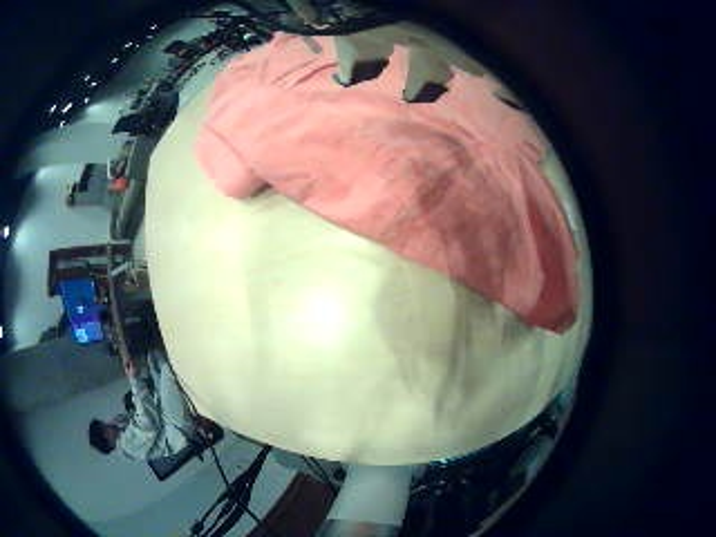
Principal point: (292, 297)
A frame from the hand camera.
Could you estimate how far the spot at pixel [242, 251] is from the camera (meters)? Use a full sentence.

In this image, the depth of the spot at pixel [242, 251] is roughly 0.168 m.

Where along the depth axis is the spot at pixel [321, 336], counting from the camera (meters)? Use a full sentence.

From the viewpoint of this photo, the spot at pixel [321, 336] is 0.141 m away.

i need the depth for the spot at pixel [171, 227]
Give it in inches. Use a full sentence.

Measured from the camera, the spot at pixel [171, 227] is 9.6 in away.

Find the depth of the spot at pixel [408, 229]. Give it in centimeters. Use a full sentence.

The range from the camera to the spot at pixel [408, 229] is 8.4 cm.

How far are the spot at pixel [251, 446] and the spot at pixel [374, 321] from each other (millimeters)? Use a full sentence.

As the crow flies, the spot at pixel [251, 446] to the spot at pixel [374, 321] is 2043 mm.

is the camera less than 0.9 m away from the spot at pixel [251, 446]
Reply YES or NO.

NO

